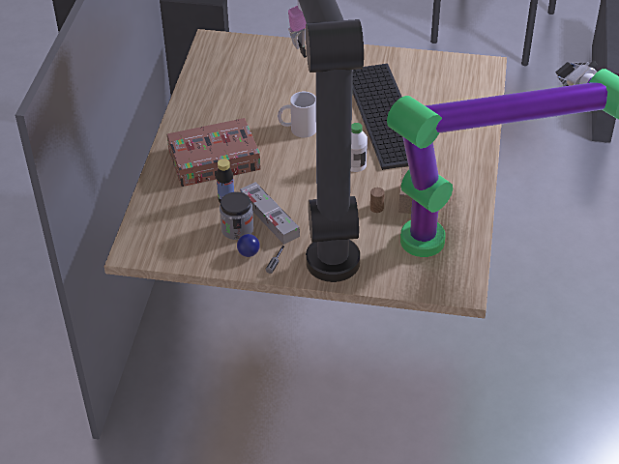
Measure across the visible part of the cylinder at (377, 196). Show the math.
Actual size ≈ 6.3 cm
Edge pixels: (377, 188), (377, 212)
Size in the image = 212 - 188 = 24 px
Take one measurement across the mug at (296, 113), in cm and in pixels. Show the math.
Actual size ≈ 11.6 cm
Edge pixels: (296, 93), (296, 135)
Size in the image = 135 - 93 = 42 px
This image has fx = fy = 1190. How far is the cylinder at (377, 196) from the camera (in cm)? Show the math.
Distance = focal length × actual size / size in the image = 1190 × 6.3 / 24 = 312.4 cm
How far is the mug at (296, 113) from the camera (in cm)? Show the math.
Distance = focal length × actual size / size in the image = 1190 × 11.6 / 42 = 328.7 cm
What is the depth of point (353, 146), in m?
3.099
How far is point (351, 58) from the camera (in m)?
2.427
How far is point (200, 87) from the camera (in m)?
3.422
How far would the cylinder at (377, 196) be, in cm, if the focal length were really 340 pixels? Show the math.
Distance = focal length × actual size / size in the image = 340 × 6.3 / 24 = 89.2 cm
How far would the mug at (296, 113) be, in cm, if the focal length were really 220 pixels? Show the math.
Distance = focal length × actual size / size in the image = 220 × 11.6 / 42 = 60.8 cm
